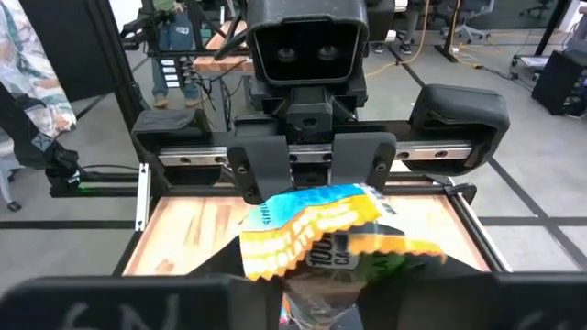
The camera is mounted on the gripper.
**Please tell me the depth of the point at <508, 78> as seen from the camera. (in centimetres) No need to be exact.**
365

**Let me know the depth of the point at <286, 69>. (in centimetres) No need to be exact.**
14

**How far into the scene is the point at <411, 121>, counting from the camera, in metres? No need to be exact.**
0.16

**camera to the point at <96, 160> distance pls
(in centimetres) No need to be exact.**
230

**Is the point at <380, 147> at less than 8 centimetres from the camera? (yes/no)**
no

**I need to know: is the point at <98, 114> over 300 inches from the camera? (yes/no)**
no

